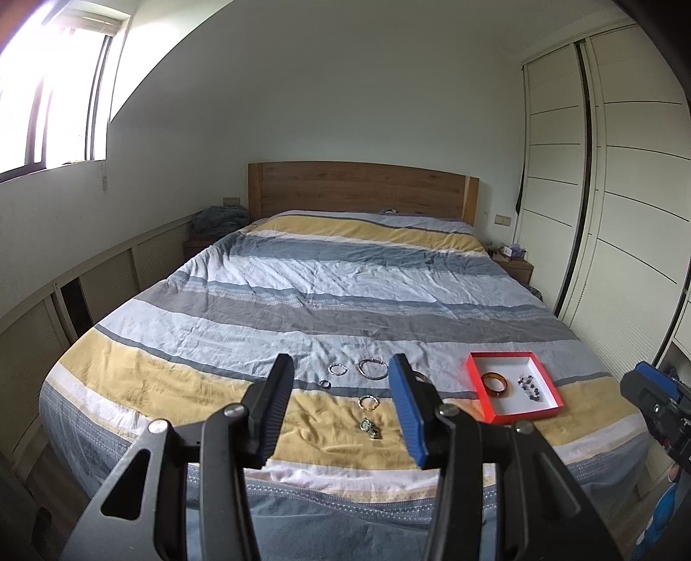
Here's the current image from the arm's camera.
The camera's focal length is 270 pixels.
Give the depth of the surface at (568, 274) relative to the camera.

Around 1.33m

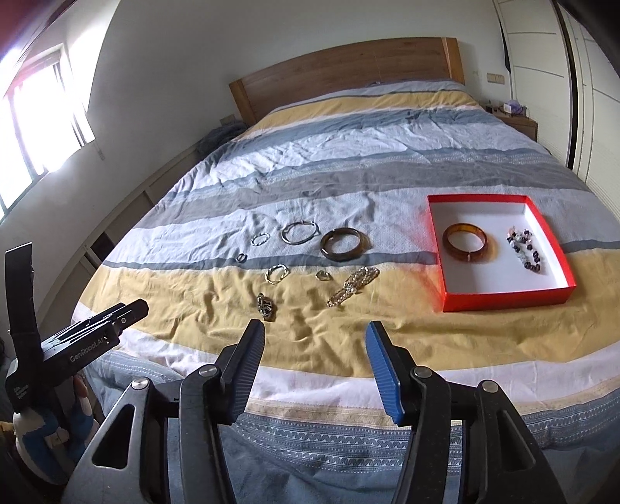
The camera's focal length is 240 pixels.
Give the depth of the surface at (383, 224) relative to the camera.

Around 0.40m

